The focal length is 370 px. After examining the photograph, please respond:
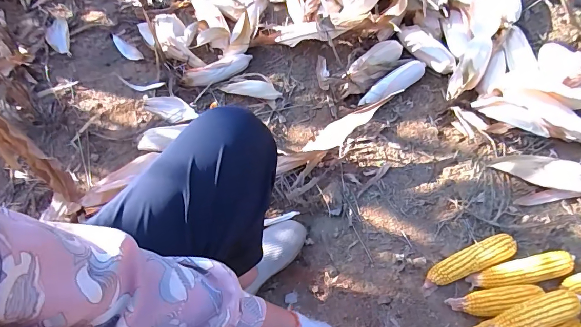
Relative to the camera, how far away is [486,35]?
40.00 inches

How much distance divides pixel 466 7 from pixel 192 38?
2.661 ft

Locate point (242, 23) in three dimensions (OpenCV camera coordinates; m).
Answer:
(-0.151, -0.436, 1.164)

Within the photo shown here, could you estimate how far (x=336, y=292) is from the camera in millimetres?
752

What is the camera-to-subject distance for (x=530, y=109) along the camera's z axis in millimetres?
849

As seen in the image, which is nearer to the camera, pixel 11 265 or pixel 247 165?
pixel 11 265

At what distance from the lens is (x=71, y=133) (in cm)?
109.0

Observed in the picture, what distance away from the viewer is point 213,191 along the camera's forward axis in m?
0.430

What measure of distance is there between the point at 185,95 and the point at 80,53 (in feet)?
1.647

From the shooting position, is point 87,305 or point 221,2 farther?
point 221,2

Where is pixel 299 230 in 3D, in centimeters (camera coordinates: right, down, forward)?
(2.0, 14.4, 80.1)

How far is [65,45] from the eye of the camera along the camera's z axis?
4.374 ft

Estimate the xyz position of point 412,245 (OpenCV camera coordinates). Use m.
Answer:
(0.257, 0.173, 0.787)

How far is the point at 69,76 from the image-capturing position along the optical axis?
122.1cm

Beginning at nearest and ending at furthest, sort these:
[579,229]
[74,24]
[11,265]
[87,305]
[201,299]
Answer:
1. [11,265]
2. [87,305]
3. [201,299]
4. [579,229]
5. [74,24]

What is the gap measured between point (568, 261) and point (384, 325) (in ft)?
1.167

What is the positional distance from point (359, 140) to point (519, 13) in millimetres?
557

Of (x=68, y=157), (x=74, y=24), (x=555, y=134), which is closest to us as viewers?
(x=555, y=134)

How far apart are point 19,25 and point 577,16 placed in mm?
1948

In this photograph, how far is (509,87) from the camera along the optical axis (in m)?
0.879

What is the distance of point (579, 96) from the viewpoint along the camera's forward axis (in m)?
0.822

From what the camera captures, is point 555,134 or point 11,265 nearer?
point 11,265

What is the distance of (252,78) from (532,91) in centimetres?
69.8
